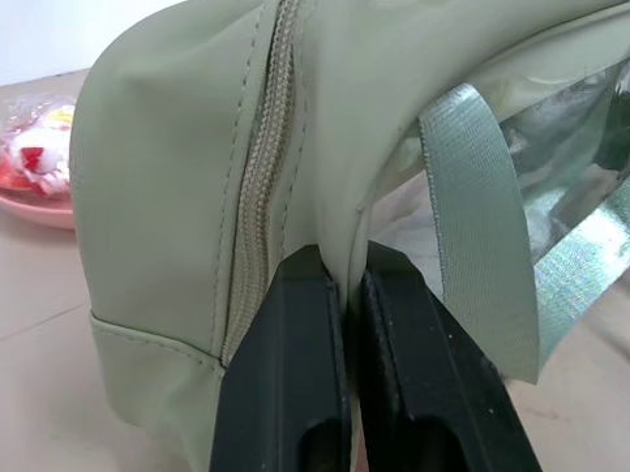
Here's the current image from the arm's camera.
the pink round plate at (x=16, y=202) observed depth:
32.8 centimetres
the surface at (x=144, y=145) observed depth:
11.3 centimetres
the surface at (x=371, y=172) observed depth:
8.2 centimetres
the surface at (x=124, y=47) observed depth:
12.0 centimetres
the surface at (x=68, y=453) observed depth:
19.9 centimetres
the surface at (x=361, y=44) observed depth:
9.5 centimetres
